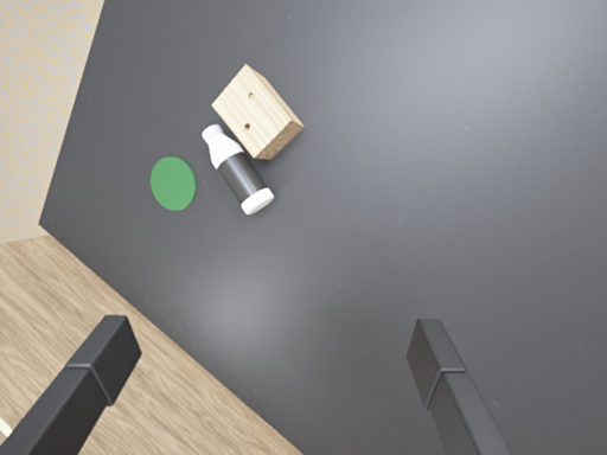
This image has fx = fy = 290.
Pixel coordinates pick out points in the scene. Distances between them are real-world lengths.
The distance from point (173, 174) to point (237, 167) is 15cm.
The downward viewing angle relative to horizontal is 70 degrees.
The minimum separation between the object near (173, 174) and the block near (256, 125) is 12cm.
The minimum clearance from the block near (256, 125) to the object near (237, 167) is 2cm.
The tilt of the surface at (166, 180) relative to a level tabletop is 0 degrees.
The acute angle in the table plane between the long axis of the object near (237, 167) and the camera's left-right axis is 55 degrees.
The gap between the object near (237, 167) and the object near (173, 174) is 6cm.
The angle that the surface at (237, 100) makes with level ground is 0 degrees.
